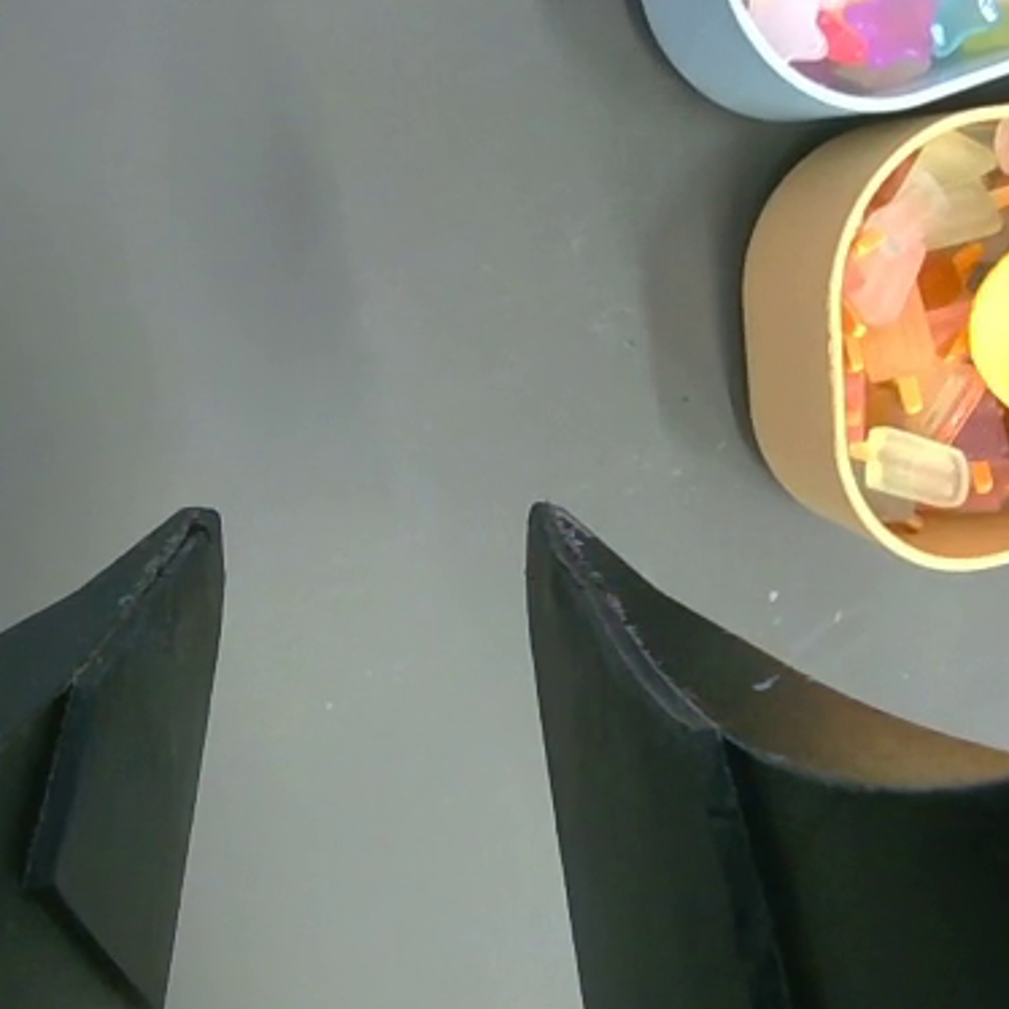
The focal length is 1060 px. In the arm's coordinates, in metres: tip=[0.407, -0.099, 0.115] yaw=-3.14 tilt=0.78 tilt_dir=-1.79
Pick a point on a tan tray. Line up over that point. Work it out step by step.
Tan tray: at (802, 236)
Spot straight below the gripper: (288, 437)
Offset right in the picture ≈ 0.110 m
Offset up in the picture ≈ 0.046 m
Picture right, in the arm's axes = (cos(yaw), sin(yaw)) = (cos(-3.14), sin(-3.14)) = (-1.000, -0.002)
Picture up, in the arm's axes = (-sin(yaw), cos(yaw)) = (0.002, -1.000)
Move = offset right × picture right + offset up × picture up = 0.110 × (-1.000, -0.002) + 0.046 × (0.002, -1.000) = (-0.110, -0.046) m
Target = tip + move = (0.407, -0.099) + (-0.110, -0.046) = (0.297, -0.145) m
Length of the move = √((-0.110)² + (-0.046)²) = 0.119 m
Lined up already (within 0.02 m)? 0.119 ≥ 0.02, so no
